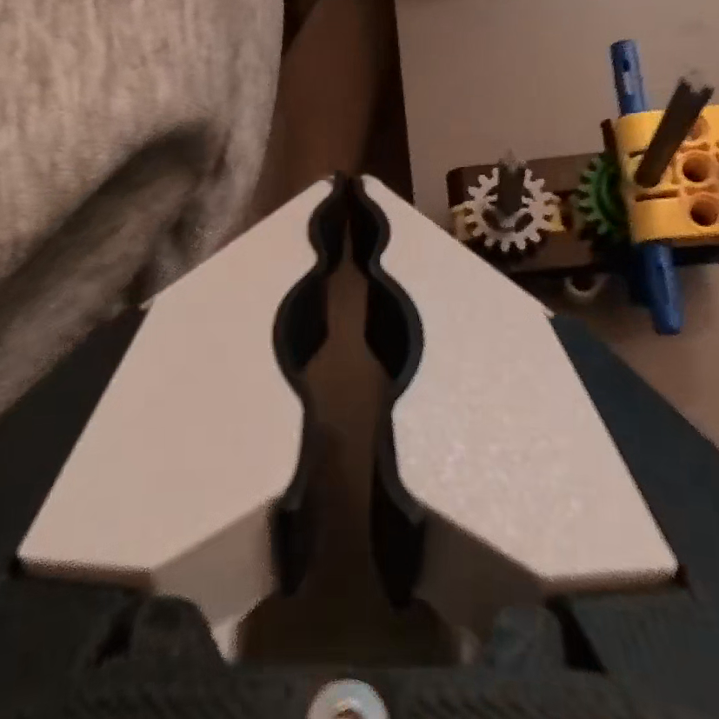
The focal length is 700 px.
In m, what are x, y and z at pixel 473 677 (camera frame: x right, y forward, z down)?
(0.009, 0.058, 0.023)

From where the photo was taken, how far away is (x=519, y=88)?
0.160 metres

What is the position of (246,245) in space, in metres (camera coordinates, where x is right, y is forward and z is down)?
(-0.017, 0.106, -0.019)

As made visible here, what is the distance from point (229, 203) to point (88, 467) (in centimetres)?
9.2

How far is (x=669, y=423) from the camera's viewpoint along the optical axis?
8.1 centimetres

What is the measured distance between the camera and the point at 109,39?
0.122 metres

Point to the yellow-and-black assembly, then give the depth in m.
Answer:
(665, 193), 0.122 m

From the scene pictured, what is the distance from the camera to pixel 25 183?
115mm

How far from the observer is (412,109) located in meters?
0.163

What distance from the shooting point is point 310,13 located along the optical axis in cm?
17.6

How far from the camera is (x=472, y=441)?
0.079 metres

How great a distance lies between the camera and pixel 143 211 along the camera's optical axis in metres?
0.137
